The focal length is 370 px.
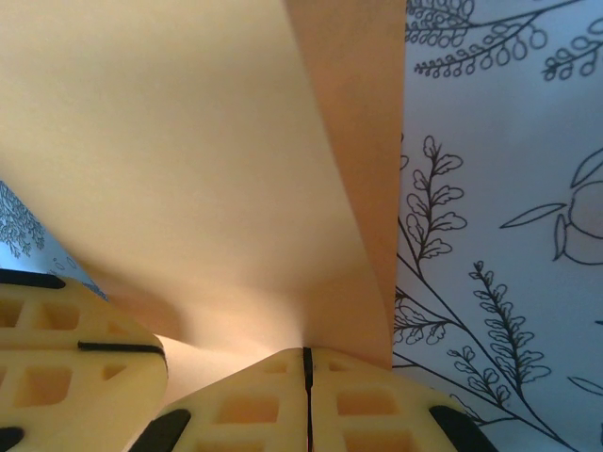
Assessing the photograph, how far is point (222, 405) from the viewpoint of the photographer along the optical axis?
2.61 inches

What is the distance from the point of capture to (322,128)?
71 mm

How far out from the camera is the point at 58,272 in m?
0.15

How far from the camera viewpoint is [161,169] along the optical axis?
97 millimetres

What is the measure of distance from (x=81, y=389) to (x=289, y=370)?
0.165 ft

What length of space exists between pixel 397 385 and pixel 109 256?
0.340 feet

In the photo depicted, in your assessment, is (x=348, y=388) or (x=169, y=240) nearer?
(x=348, y=388)

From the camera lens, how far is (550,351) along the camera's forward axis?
0.211 ft

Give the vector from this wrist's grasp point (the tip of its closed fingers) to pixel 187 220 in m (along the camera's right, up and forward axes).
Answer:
(-0.032, 0.037, 0.005)

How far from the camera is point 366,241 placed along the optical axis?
74 mm

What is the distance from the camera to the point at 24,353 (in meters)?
0.09

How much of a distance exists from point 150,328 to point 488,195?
0.373 ft

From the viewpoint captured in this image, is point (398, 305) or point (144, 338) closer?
point (398, 305)

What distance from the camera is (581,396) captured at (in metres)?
0.06

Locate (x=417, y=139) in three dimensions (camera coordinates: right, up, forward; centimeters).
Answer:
(2.0, 1.5, 6.4)

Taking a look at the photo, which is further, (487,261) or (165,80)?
(165,80)

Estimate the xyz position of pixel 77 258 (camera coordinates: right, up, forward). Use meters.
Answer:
(-0.084, -0.012, 0.135)

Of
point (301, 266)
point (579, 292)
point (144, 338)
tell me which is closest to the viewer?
point (579, 292)

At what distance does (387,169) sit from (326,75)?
0.067 feet

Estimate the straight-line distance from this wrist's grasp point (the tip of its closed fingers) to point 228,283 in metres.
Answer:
0.03

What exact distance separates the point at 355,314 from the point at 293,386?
0.068 feet

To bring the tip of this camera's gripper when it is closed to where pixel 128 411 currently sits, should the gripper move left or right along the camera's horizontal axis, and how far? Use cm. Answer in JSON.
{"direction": "left", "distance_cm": 4.7}

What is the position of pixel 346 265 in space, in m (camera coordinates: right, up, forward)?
(0.009, -0.008, 0.078)

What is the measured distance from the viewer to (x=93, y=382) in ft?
0.29

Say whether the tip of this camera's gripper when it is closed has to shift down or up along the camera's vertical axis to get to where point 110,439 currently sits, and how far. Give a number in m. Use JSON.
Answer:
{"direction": "down", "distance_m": 0.017}

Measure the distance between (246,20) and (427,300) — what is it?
65 millimetres

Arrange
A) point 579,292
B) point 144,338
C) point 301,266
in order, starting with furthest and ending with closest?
point 144,338 → point 301,266 → point 579,292
